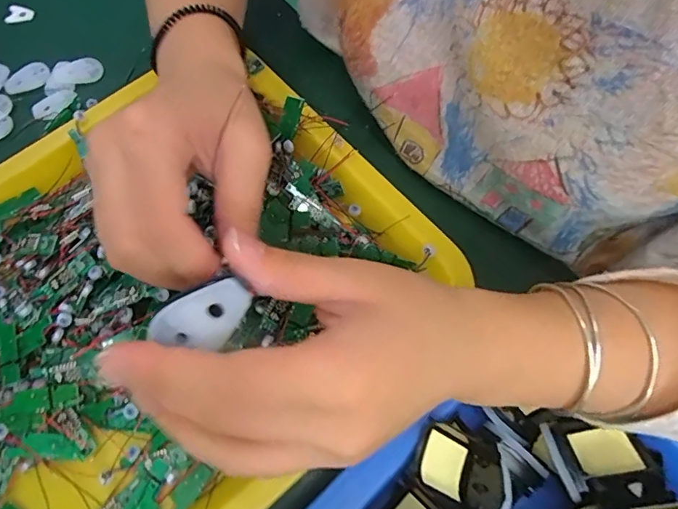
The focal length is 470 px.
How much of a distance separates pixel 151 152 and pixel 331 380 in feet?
0.311

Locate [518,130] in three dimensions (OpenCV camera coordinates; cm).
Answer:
(8.5, -6.2, 24.4)

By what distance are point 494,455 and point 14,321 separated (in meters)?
0.273

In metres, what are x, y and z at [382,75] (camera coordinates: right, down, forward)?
(0.024, -0.106, 0.277)

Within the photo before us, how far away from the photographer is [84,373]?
254 millimetres

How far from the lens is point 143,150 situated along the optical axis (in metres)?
0.149

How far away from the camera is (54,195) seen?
29.0 cm

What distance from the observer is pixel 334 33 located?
0.336 metres

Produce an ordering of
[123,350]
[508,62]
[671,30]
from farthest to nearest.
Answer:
[508,62] > [671,30] > [123,350]

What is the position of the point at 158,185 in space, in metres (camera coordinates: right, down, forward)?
(-0.061, -0.023, 0.149)

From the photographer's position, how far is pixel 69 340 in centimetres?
26.0

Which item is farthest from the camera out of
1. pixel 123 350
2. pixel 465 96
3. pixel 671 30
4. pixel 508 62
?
pixel 465 96

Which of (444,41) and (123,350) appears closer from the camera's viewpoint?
(123,350)

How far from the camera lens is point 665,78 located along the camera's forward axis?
7.74 inches

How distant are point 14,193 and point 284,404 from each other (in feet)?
0.829

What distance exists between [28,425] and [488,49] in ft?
1.008

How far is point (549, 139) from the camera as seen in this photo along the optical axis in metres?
0.240

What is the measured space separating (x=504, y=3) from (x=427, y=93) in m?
0.066

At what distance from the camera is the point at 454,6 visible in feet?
0.715

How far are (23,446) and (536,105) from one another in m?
0.318

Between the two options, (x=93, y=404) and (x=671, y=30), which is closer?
(x=671, y=30)

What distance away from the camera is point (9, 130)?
319 mm

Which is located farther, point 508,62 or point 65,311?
point 65,311
